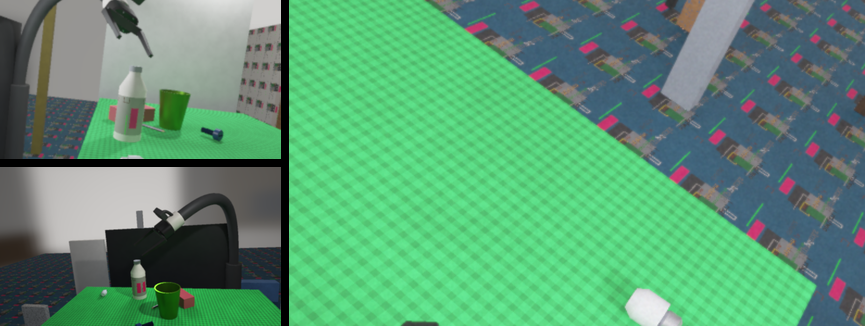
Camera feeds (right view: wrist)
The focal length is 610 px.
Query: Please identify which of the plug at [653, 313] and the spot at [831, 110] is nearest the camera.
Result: The plug at [653, 313]
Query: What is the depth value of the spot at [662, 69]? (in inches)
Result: Approx. 82.8 in
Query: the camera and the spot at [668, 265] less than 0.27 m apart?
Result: No
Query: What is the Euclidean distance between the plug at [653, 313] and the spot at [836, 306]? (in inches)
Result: Approx. 52.5 in
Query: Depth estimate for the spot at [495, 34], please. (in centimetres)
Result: Approx. 196.3 cm
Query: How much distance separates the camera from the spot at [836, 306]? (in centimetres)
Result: Approx. 154.6 cm
